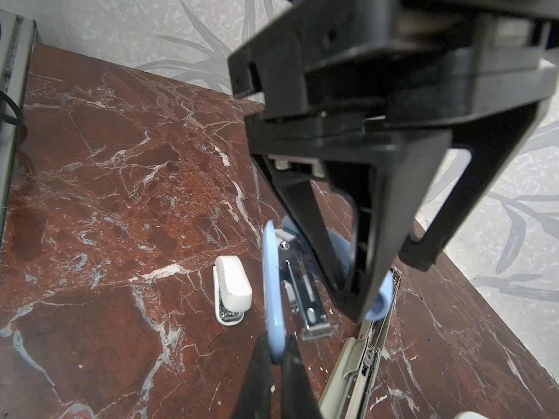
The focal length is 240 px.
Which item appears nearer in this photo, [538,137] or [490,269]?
[538,137]

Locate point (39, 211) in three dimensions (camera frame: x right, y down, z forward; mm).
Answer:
(-218, 2, 207)

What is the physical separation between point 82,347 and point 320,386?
0.677 ft

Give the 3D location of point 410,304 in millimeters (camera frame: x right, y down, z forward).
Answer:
(207, 141, 380)

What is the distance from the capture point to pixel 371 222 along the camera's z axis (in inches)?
2.52

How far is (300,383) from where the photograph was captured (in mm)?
67

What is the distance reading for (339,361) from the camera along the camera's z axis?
25.3cm

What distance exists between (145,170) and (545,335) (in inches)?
29.88

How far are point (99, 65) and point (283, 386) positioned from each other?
512 millimetres

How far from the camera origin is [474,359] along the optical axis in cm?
37.0

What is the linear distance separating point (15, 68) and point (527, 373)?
887 millimetres

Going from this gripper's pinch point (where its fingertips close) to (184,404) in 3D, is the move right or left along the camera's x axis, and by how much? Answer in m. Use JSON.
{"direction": "left", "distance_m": 0.067}

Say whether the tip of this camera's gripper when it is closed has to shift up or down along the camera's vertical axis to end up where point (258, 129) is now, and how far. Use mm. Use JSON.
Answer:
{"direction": "up", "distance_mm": 78}

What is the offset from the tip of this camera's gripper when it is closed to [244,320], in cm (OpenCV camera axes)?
(-3.2, 5.3, 14.2)

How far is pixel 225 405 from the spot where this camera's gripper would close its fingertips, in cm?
13.8

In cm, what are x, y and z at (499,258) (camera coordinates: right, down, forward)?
(47.1, 9.8, 51.9)

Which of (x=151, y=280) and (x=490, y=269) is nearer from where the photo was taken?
(x=151, y=280)

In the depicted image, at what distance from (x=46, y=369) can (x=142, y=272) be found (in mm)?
85

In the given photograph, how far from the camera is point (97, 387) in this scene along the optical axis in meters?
0.16

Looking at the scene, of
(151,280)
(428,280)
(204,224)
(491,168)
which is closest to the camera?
(491,168)

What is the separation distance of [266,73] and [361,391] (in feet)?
0.86

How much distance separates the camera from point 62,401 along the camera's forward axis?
146mm

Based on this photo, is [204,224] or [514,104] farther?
[204,224]

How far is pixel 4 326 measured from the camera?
0.504ft

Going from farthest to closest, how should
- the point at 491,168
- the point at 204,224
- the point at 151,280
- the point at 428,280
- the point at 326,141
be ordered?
1. the point at 428,280
2. the point at 204,224
3. the point at 151,280
4. the point at 491,168
5. the point at 326,141

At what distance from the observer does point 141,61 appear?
48.0 cm

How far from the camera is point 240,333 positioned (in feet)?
0.74
